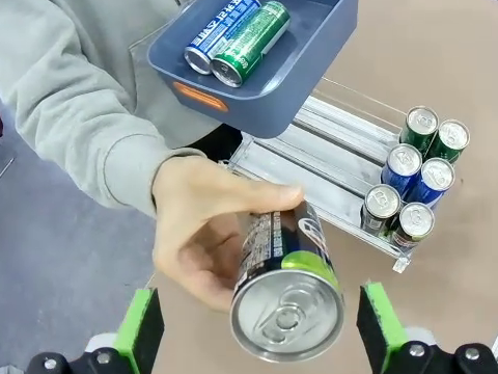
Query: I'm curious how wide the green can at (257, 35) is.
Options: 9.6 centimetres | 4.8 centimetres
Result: 4.8 centimetres
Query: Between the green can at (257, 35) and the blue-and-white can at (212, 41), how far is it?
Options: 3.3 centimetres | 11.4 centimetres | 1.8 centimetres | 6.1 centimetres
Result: 6.1 centimetres
